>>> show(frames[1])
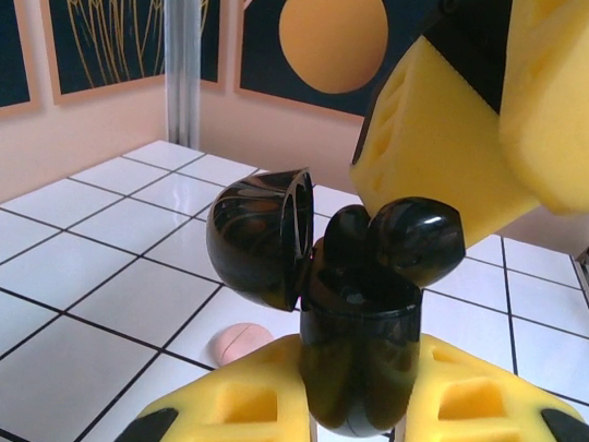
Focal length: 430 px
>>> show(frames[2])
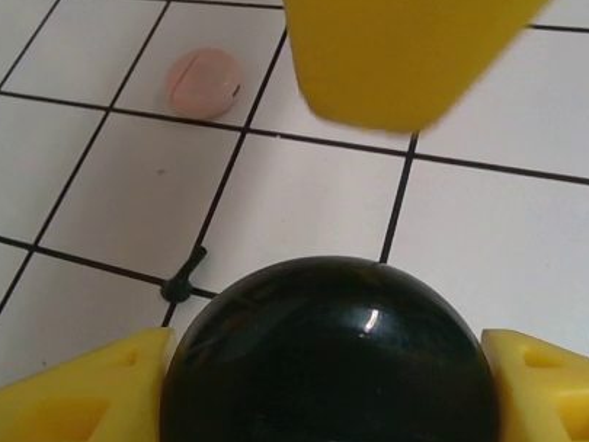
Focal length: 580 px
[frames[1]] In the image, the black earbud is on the right.
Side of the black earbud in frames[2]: left.
